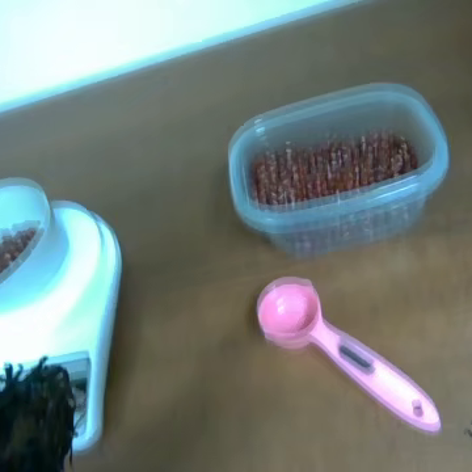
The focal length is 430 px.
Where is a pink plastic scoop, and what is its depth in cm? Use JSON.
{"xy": [293, 323], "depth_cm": 32.3}
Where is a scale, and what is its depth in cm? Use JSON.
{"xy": [33, 319], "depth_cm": 34.0}
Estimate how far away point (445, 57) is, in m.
0.485
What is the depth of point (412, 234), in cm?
35.3
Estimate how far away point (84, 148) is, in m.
0.534
